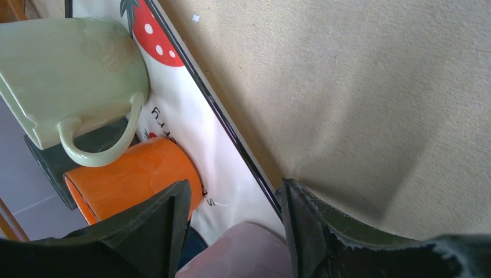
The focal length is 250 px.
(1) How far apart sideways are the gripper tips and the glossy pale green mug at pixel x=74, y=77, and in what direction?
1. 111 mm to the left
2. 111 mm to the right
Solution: 1
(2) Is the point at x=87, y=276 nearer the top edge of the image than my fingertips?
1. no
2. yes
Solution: 1
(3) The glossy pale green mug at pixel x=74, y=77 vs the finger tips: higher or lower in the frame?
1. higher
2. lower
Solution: 1
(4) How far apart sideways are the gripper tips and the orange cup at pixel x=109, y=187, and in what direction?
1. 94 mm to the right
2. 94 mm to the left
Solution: 2
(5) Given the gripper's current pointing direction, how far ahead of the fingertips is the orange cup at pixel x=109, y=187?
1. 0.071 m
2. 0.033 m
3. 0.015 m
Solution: 3
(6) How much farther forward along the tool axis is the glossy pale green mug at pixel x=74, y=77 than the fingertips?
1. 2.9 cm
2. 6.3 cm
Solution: 2
